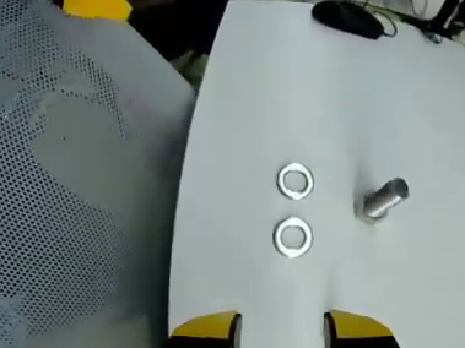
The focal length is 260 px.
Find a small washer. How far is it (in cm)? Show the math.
Location: (292, 253)
Edges: (275, 246), (309, 229)
Apparent size = √((309 - 275)² + (246 - 229)²) = 38 px
Real size ≈ 3.5 cm
Distance from the camera = focal length · real size / apparent size = 260 · 3.5 / 38 = 23.9 cm
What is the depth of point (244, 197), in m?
0.244
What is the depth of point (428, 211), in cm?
24.6
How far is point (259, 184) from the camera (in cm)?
24.8
